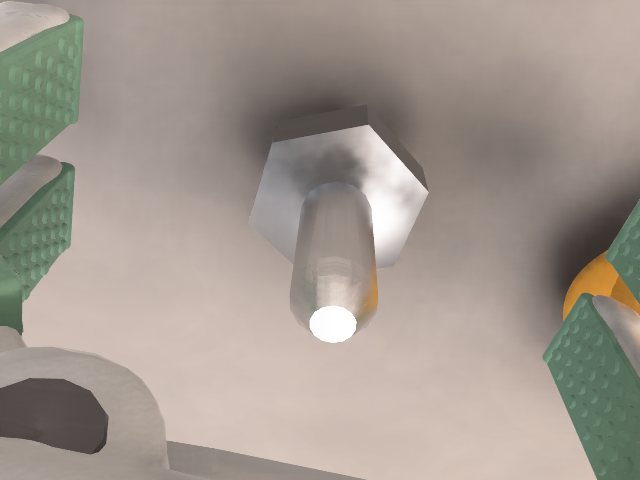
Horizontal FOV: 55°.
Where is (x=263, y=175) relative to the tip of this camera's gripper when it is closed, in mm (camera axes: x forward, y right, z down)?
(7, -18, -8)

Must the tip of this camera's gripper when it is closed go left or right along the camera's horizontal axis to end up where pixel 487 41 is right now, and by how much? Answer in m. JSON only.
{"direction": "right", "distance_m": 0.034}

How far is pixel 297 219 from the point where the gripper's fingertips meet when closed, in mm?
14

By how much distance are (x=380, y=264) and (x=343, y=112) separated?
37 mm

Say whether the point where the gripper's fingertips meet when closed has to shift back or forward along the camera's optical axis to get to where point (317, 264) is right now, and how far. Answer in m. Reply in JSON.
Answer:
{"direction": "back", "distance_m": 0.023}

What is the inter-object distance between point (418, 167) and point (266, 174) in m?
0.036

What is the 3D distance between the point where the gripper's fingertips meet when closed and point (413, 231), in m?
0.048

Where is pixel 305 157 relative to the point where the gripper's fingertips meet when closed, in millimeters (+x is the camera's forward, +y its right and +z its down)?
(3, -9, -12)

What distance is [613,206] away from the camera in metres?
0.166

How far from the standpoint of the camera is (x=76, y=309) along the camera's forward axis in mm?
191

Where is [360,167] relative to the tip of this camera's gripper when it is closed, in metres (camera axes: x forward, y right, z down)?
(0.002, 0.003, -0.009)

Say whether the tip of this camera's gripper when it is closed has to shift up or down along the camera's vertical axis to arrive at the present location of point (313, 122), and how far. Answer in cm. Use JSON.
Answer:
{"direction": "up", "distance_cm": 2.0}

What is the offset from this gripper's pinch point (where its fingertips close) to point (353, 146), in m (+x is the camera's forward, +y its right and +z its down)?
(0.001, 0.001, -0.014)

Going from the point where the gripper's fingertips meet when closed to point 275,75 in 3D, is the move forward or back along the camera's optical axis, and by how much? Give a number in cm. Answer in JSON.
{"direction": "forward", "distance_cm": 2.2}

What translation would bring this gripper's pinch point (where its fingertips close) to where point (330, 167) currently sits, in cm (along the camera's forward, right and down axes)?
(0.2, -0.3, -0.9)

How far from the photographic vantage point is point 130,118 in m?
0.158

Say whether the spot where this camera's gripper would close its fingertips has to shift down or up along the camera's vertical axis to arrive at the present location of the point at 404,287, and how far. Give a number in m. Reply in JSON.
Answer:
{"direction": "down", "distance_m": 0.020}

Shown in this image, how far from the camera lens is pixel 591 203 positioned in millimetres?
165

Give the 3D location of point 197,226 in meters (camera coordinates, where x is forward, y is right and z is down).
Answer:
(0.174, -0.035, -0.004)

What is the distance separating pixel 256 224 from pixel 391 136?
0.122 feet
